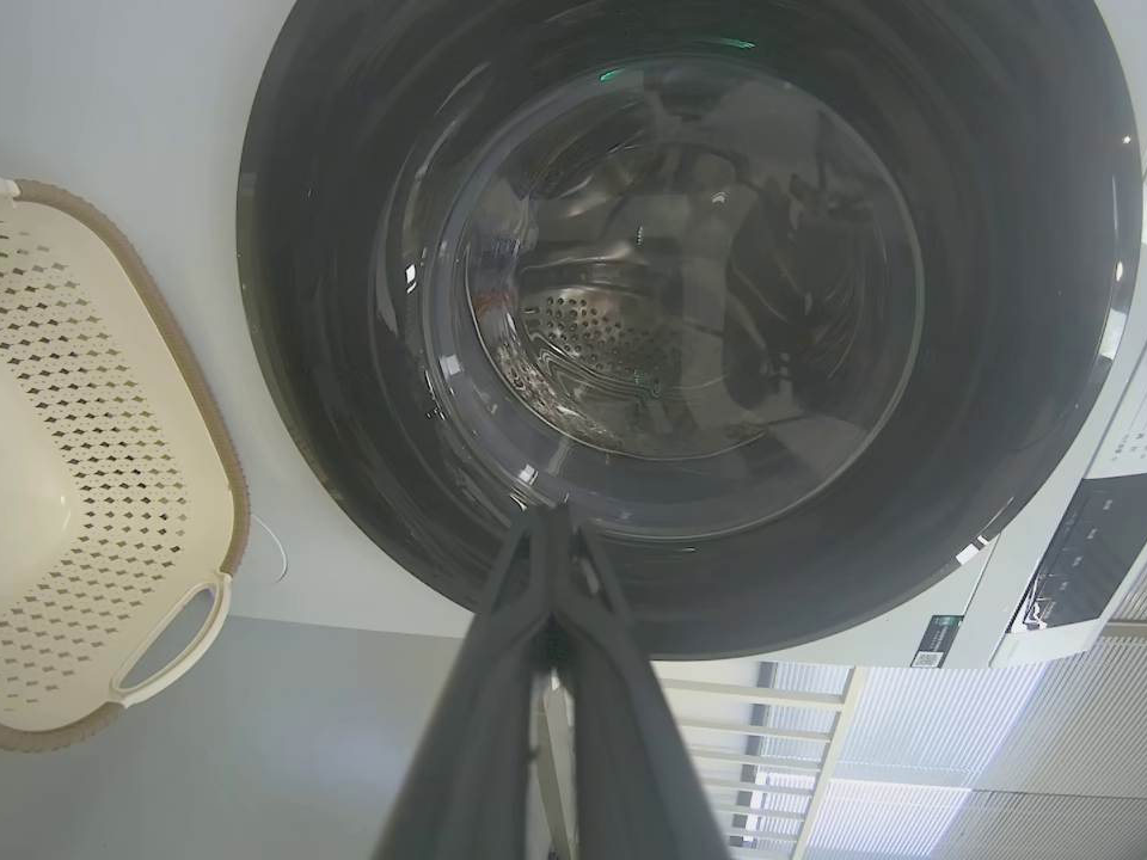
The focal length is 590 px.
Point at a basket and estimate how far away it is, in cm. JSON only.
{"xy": [28, 499], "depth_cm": 41.4}
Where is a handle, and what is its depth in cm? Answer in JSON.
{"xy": [219, 613], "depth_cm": 39.3}
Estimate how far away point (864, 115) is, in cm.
27.8
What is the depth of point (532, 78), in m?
0.284
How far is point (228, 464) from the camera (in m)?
0.437
